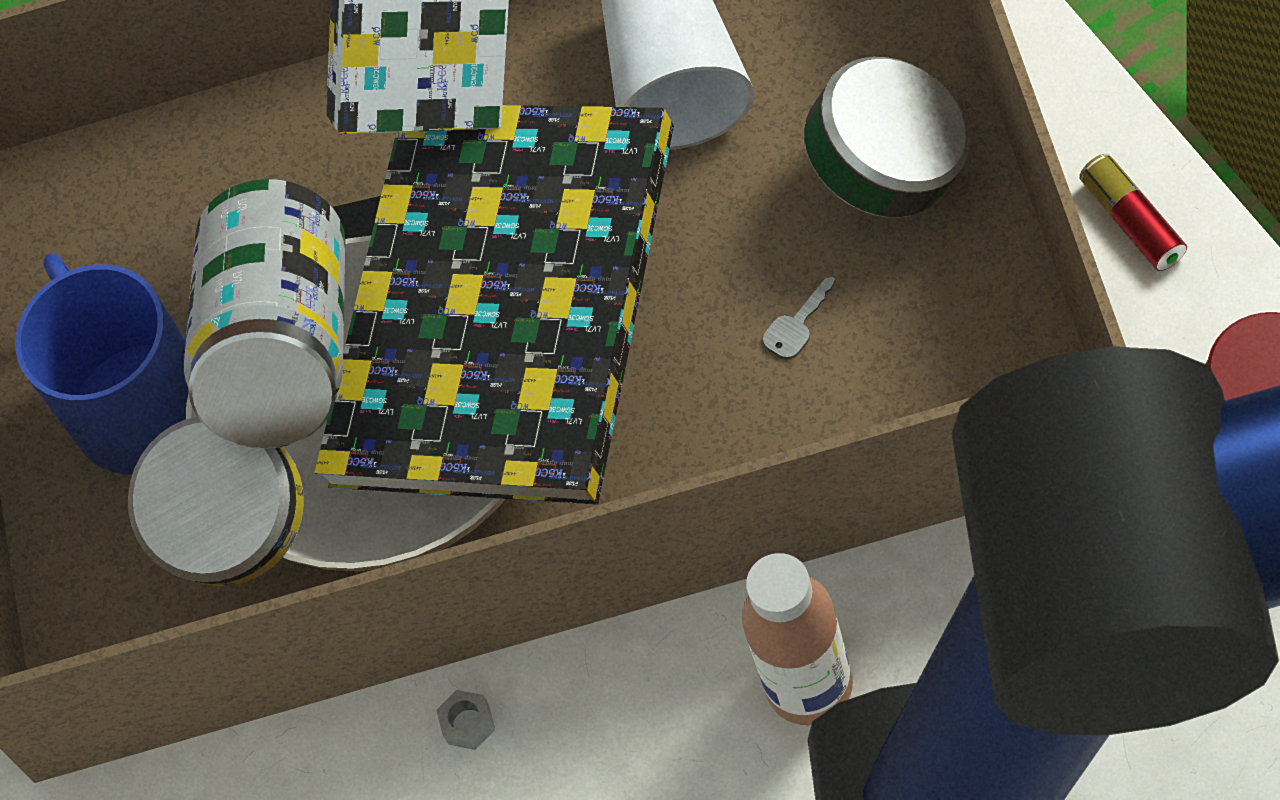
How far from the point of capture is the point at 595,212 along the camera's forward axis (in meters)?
1.589

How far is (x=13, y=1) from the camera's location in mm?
3005

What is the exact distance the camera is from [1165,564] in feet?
3.369

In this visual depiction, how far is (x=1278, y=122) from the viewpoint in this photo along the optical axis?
2.536m

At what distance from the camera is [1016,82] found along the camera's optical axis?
1569 mm

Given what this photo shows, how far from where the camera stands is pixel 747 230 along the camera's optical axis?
5.515 feet

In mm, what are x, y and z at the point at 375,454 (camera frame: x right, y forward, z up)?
(-136, 1565, -28)

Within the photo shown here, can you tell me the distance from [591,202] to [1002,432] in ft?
1.830

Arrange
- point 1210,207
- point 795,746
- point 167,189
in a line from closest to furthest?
point 795,746 → point 1210,207 → point 167,189

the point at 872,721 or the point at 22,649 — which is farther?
the point at 22,649

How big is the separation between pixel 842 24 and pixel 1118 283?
0.229 metres

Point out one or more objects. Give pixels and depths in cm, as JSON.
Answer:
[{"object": "mug", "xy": [98, 352], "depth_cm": 169.6}, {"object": "book", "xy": [499, 306], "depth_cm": 158.1}]

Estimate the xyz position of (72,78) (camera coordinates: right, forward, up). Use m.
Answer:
(-0.324, 1.742, 0.184)

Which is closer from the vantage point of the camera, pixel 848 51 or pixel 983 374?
pixel 983 374

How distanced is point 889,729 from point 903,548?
0.275 meters

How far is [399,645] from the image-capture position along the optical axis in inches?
61.53

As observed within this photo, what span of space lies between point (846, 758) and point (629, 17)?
51.5 cm

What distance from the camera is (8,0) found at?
3.006m
